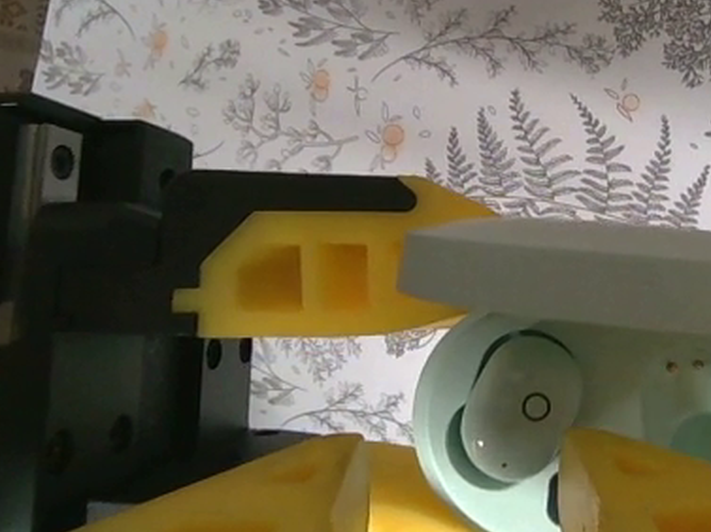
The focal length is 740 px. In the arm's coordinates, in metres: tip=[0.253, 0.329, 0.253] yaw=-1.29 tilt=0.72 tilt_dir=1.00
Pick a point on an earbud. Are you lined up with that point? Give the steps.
Earbud: pixel (527, 397)
Where the gripper would land if lowered straight down: (512, 438)
Gap right in the picture ≈ 0.002 m
Gap up in the picture ≈ 0.006 m
Picture right, in the arm's axes = (cos(yaw), sin(yaw)) = (cos(-1.29), sin(-1.29)) = (0.277, -0.961)
Picture up, in the arm's axes = (-sin(yaw), cos(yaw)) = (0.961, 0.277)
Move = gap right * picture right + gap up * picture up = 0.002 * (0.277, -0.961) + 0.006 * (0.961, 0.277) = (0.006, 0.000) m
New position = tip + move = (0.253, 0.329) + (0.006, 0.000) = (0.259, 0.329) m
Distance to move = sqrt(0.006^2 + 0.000^2) = 0.006 m
Lined up (within 0.02 m)? 0.006 < 0.02, so yes
